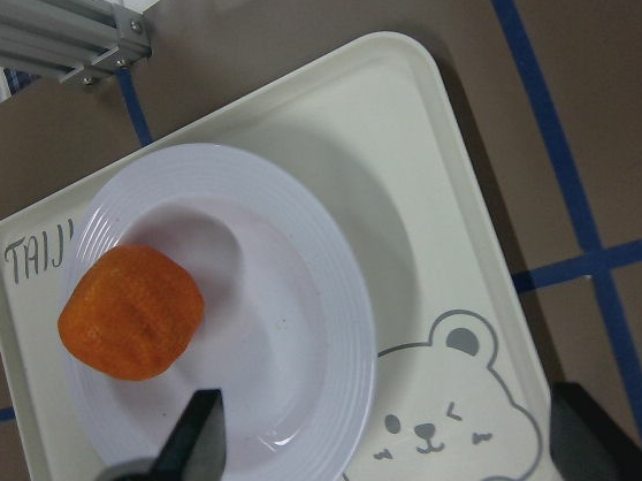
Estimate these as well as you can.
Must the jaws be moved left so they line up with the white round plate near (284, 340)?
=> Yes.
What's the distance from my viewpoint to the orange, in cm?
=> 28.2 cm.
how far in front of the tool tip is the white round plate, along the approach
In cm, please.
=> 16.2 cm.
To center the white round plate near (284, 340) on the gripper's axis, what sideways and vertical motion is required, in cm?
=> 4.9 cm to the left / 3.9 cm down.
